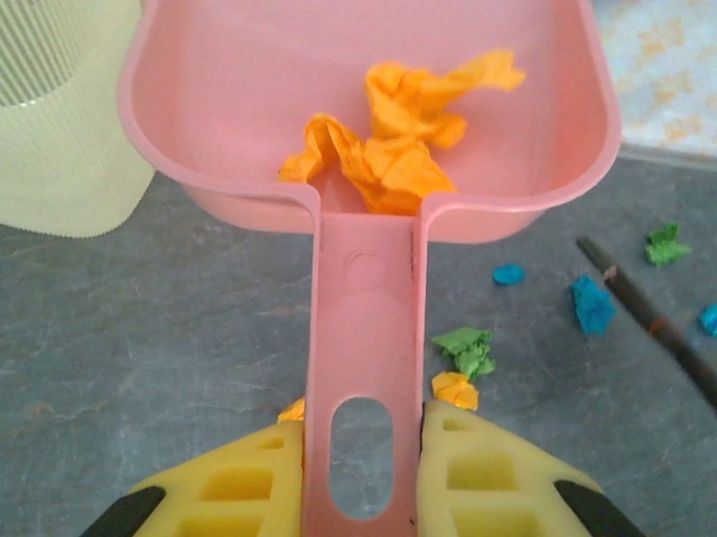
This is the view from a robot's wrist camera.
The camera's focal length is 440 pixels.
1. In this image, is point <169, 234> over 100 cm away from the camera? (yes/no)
No
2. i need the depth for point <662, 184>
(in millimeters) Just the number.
670
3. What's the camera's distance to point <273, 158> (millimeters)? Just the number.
148
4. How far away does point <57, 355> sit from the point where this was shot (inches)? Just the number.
16.8
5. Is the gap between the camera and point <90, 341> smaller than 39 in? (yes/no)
Yes
